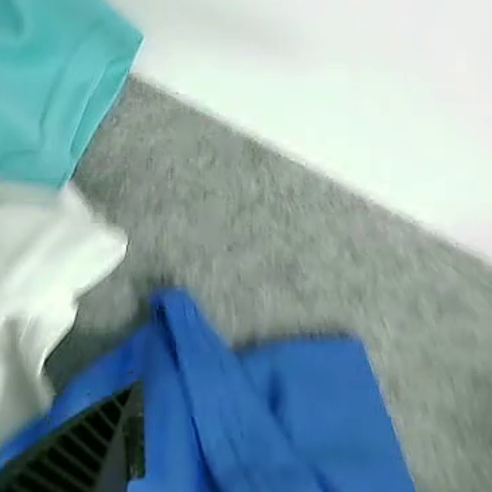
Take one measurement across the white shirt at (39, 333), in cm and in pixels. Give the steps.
Actual size: about 8.7 cm
Edges: (39, 186), (39, 413)
Apparent size = 413 - 186 = 227 px
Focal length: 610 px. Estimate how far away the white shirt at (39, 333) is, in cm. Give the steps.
Distance from the camera = focal length * actual size / apparent size = 610 * 8.7 / 227 = 23.4 cm
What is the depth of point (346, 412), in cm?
24.7
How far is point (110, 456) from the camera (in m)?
0.11
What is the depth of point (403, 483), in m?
0.25
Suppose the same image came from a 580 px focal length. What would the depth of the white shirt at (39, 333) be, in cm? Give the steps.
Distance from the camera = focal length * actual size / apparent size = 580 * 8.7 / 227 = 22.2 cm
